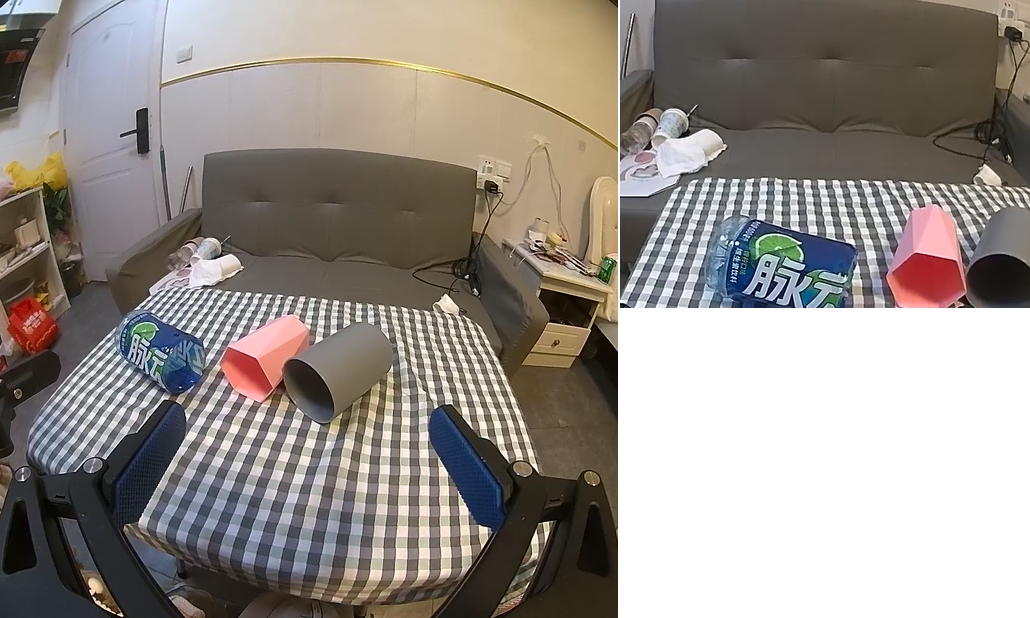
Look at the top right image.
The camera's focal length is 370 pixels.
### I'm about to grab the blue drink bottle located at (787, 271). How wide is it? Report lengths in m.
0.061 m.

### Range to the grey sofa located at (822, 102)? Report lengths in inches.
44.7 in.

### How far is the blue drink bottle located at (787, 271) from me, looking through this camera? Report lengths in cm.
26.3 cm.

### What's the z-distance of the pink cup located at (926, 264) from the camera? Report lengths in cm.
28.1 cm.

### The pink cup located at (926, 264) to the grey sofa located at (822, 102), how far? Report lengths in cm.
92.8 cm.

